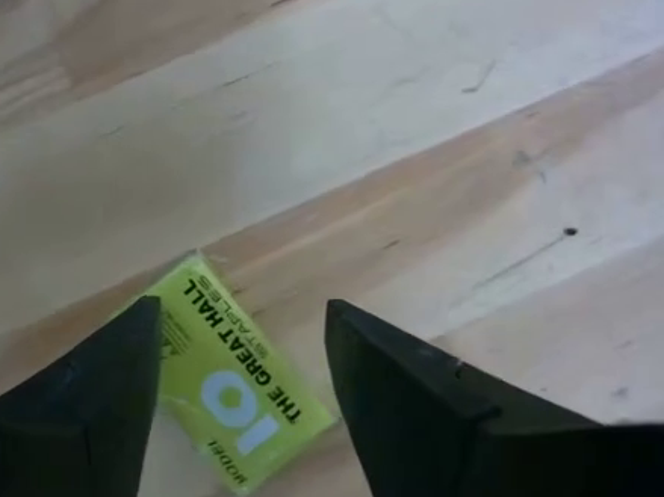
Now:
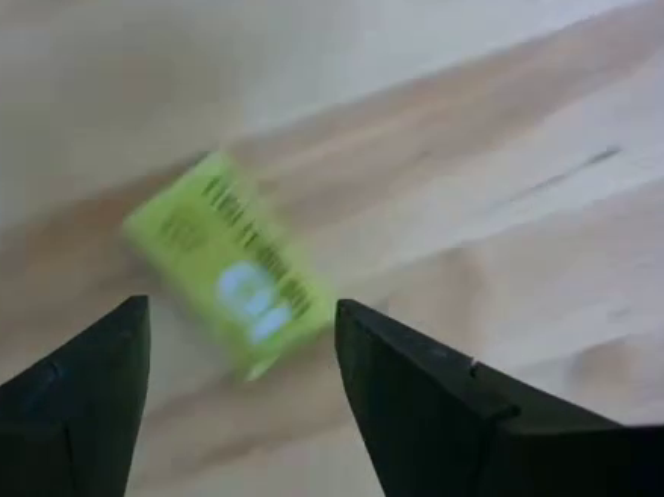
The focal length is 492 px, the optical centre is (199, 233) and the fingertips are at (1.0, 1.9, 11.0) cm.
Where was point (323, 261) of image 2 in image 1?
[307, 365]
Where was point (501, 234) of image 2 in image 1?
[485, 318]
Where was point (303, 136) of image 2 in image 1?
[276, 234]
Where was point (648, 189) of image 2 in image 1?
[619, 262]
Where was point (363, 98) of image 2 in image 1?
[332, 191]
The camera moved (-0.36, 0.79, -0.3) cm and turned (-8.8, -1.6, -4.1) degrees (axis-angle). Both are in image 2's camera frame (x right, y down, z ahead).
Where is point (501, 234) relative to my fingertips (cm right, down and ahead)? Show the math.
Match in image 1: (485, 318)
Lens distortion: small
With the camera's turn undone = (485, 318) rotated by (8.8, 1.6, 4.1) degrees = (494, 263)
Shift in y = 263 - 234 = 29 px
Pixels from centre = 263 - 233 = 30 px
Depth = (focal length * move down - pixels from centre * move ahead) / shift = (492 * 0.79 - 30 * (-0.3)) / 29 = (388.68 - (-9)) / 29 = 397.68 / 29 = 13.7 cm
Right of the camera = (x - centre x) * depth / focal length = (501 - 199) * 13.7 / 492 = 8.4 cm
Down from the camera = (y - centre y) * depth / focal length = (234 - 233) * 13.7 / 492 = 0.0 cm
From the fingertips = (right, down, depth) - fingertips = (8.4, 0.0, 13.7) - (1.0, 1.9, 11.0) = (7.4, -1.9, 2.7) cm
Between the fingers? no
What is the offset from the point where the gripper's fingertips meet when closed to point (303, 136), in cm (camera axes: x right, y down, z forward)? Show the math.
Match in image 1: (276, 234)
Lens distortion: small
With the camera's turn undone = (276, 234) rotated by (8.8, 1.6, 4.1) degrees = (294, 164)
Shift in y = 164 - 136 = 28 px
Pixels from centre = 164 - 233 = -69 px
Depth = (focal length * move down - pixels from centre * move ahead) / shift = (492 * 0.79 - (-69) * (-0.3)) / 28 = (388.68 - 20.7) / 28 = 367.98 / 28 = 13.1 cm
Right of the camera = (x - centre x) * depth / focal length = (303 - 199) * 13.1 / 492 = 2.8 cm
Down from the camera = (y - centre y) * depth / focal length = (136 - 233) * 13.1 / 492 = -2.6 cm
From the fingertips = (right, down, depth) - fingertips = (2.8, -2.6, 13.1) - (1.0, 1.9, 11.0) = (1.8, -4.5, 2.1) cm
Between the fingers? no
